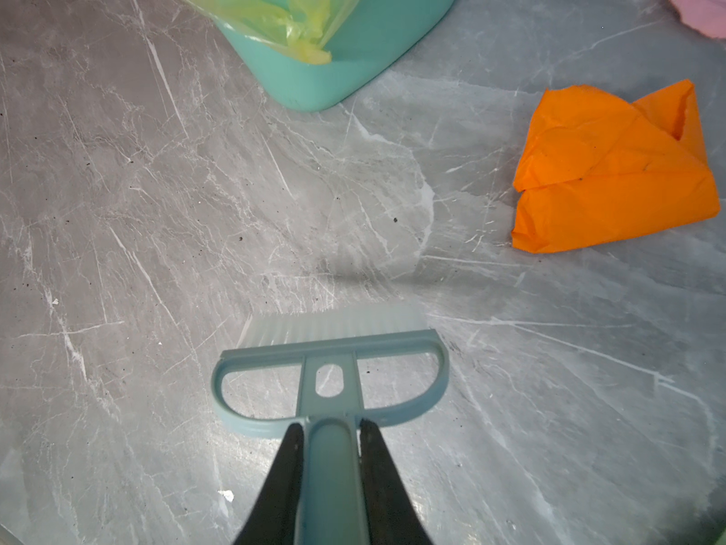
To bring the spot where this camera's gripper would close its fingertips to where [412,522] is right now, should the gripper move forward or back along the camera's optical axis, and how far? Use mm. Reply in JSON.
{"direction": "back", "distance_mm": 39}

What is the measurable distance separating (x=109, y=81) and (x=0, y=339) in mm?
283

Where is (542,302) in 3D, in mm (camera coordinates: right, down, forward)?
(115, 18, 215)

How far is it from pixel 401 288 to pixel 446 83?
6.03 inches

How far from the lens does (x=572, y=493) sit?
200mm

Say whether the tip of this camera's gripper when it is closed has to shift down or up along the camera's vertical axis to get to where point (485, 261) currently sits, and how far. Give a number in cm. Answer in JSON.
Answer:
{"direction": "up", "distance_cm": 5.5}

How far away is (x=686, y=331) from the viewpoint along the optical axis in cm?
20.2

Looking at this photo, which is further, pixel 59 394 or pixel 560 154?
pixel 59 394

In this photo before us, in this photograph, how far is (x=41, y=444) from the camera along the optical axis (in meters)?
0.26

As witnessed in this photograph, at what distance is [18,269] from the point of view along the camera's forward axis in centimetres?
29.2

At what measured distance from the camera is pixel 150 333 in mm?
257

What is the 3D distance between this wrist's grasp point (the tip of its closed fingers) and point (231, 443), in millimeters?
185

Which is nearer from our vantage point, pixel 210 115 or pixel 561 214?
pixel 561 214

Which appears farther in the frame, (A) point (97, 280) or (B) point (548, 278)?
(A) point (97, 280)

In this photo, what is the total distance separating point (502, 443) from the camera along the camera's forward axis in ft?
0.68

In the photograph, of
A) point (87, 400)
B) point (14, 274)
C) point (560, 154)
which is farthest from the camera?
point (14, 274)

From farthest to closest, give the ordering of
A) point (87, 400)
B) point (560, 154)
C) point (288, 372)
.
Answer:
point (87, 400) > point (288, 372) > point (560, 154)

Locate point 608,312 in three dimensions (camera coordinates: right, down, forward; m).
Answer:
(0.151, 0.023, 0.209)

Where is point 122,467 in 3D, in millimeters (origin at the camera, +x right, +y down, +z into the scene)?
(-207, 157, 247)

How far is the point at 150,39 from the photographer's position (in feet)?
0.98

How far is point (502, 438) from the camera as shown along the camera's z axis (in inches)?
8.20

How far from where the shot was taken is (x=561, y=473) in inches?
7.94

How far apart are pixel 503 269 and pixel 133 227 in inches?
12.77

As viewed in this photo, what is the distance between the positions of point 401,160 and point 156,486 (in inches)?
12.48

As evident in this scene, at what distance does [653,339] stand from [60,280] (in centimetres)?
48.7

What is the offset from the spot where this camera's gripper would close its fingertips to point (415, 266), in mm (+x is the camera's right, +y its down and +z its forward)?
(48, -52, 134)

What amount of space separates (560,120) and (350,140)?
0.14 m
